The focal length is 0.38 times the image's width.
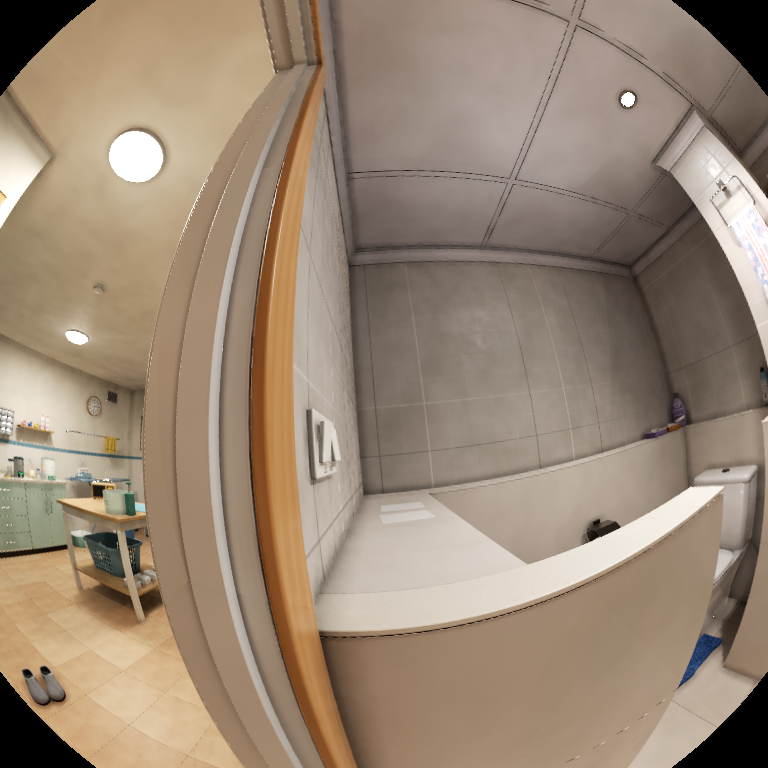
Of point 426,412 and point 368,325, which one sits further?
point 368,325

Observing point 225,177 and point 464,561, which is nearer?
point 225,177

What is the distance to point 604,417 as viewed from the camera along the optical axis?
1.173m

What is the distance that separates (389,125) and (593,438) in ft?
5.184

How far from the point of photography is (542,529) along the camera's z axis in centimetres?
94.3

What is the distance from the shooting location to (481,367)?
122.7 cm

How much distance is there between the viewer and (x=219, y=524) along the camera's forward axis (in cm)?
14.0

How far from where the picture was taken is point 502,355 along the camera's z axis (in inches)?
48.93

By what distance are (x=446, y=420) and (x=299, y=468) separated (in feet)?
3.149

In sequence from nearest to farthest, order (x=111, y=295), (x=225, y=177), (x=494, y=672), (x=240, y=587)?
(x=240, y=587)
(x=494, y=672)
(x=225, y=177)
(x=111, y=295)

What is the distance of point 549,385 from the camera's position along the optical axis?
1.210 metres

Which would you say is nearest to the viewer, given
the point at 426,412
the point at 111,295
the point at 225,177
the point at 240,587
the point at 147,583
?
the point at 240,587

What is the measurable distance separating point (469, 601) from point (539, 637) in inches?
3.47

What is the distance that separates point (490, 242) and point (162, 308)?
1518mm

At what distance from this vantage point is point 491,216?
1133 millimetres

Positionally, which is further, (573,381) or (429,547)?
(573,381)

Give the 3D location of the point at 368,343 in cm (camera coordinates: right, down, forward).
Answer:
(-6.7, -17.6, 124.8)

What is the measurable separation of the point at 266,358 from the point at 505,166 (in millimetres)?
1207

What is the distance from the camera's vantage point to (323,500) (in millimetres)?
364

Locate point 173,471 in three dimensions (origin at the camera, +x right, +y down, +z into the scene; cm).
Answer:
(-14.2, 5.9, 15.3)

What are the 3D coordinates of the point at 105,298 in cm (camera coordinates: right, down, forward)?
(-222.8, -68.4, 147.2)

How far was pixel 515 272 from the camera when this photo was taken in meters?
1.364

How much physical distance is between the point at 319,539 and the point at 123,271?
7.188 ft
